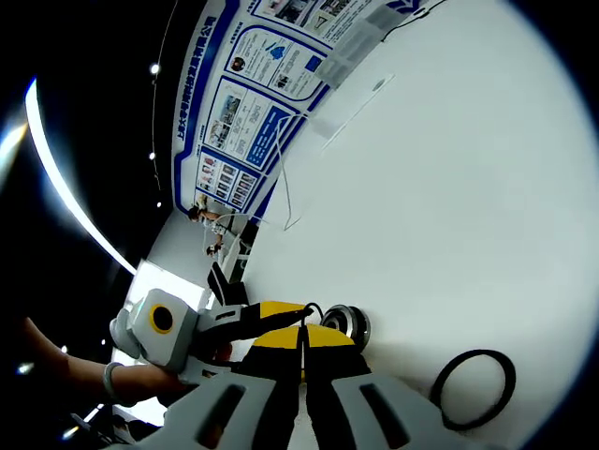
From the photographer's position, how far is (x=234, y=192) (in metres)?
3.272

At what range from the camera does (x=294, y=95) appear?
5.819 ft

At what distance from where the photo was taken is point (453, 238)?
0.318 ft

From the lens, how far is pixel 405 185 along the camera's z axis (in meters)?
0.157

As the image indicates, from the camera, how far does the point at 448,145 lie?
12.0 cm

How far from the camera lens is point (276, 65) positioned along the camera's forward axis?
4.839 ft

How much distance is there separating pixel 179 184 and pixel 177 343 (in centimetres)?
410.0

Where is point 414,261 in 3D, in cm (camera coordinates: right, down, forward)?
(7.6, 2.0, 12.0)

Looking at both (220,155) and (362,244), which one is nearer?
(362,244)

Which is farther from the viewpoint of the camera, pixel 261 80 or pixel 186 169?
pixel 186 169

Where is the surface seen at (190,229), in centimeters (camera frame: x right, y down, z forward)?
(-264.0, -6.2, 411.6)

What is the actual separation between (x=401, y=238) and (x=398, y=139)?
129 mm

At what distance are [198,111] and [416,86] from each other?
9.065 ft

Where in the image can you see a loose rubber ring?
[474, 386]

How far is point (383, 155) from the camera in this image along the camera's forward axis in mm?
211

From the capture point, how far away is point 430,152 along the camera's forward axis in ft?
0.457

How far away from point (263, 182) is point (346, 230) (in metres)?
2.955

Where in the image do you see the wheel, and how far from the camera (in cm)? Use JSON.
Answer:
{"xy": [343, 324], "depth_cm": 12.6}

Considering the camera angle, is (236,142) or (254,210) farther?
(254,210)
